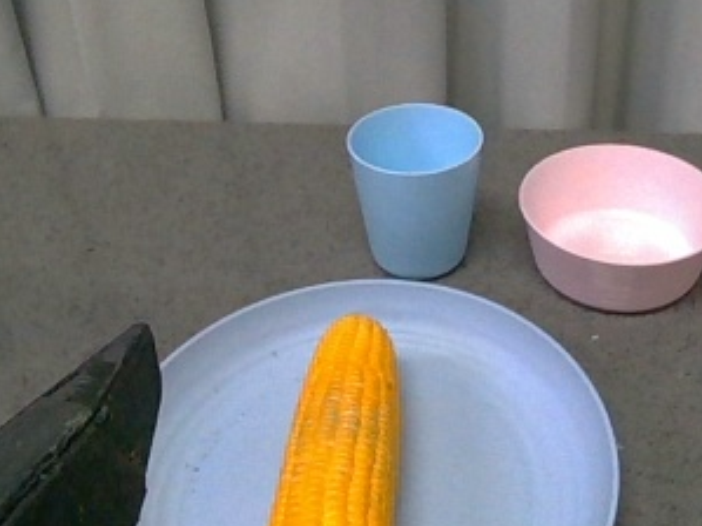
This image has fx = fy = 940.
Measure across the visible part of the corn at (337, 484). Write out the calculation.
Real span ≈ 4.6 cm
Opposite edges: (281, 480), (395, 490)
Apparent span = √((395 − 281)² + (490 − 480)²) = 114 px
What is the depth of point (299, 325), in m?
0.492
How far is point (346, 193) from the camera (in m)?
0.636
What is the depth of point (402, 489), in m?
0.419
